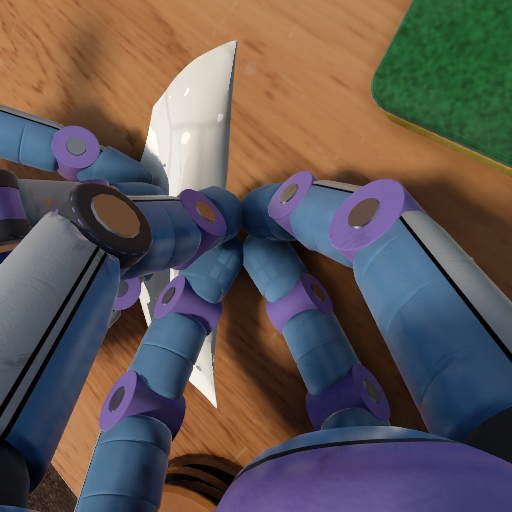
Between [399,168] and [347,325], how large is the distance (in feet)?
0.224

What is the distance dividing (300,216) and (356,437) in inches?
3.61

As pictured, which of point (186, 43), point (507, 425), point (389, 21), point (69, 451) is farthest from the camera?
point (69, 451)

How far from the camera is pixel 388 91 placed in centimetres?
13.0

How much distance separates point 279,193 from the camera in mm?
142

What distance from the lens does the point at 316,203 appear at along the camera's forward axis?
11.8cm

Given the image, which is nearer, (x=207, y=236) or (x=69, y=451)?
(x=207, y=236)

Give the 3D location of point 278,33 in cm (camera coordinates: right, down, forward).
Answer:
(1.0, -9.4, 17.5)

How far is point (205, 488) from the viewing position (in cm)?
19.8

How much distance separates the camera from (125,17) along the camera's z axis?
0.207m

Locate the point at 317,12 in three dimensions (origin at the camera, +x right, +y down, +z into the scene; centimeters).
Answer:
(2.5, -9.9, 16.7)

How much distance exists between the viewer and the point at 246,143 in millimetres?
188

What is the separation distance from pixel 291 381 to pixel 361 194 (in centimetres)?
11.6

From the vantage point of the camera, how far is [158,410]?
0.139 m

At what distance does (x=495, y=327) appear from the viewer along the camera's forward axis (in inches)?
2.41

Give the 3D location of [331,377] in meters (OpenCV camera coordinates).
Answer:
(0.026, 0.042, 0.144)

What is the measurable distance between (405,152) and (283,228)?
0.196 feet

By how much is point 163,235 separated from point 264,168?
8.7cm

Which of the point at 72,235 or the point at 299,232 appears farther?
the point at 299,232

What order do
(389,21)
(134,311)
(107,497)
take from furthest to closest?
(134,311)
(389,21)
(107,497)

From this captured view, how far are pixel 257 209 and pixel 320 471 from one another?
12.2 cm

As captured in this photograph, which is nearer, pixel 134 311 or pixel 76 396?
pixel 76 396

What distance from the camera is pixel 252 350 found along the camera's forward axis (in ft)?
0.654
